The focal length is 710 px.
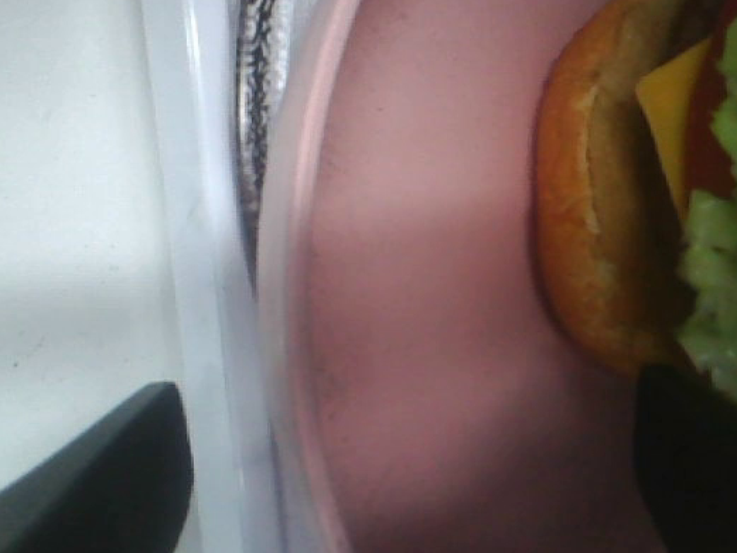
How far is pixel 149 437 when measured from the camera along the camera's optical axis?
110 mm

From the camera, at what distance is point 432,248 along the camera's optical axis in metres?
0.14

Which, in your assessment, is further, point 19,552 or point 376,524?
point 376,524

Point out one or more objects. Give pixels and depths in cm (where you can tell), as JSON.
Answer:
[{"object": "round pink plate", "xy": [430, 350], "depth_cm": 14.7}, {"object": "small round burger", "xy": [699, 193], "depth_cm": 11.9}, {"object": "clear glass turntable", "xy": [259, 67]}]

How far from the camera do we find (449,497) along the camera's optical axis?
146mm

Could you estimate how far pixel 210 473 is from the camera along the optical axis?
15.2 cm

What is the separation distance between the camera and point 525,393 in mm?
163

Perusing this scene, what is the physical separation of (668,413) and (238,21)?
9.8 cm

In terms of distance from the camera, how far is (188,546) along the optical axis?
18.1 centimetres

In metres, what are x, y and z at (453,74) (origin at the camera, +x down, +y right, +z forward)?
(-0.041, 0.017, 0.141)

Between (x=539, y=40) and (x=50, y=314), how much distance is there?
0.406 ft

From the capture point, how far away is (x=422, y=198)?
0.14 meters

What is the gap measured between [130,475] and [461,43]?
3.87 inches

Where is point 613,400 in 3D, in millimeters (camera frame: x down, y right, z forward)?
(30, 60, 173)

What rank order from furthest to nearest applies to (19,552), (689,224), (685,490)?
(689,224), (685,490), (19,552)

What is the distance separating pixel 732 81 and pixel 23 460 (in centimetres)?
11.7

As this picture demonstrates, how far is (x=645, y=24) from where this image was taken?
0.15 m

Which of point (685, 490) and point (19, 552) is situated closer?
point (19, 552)
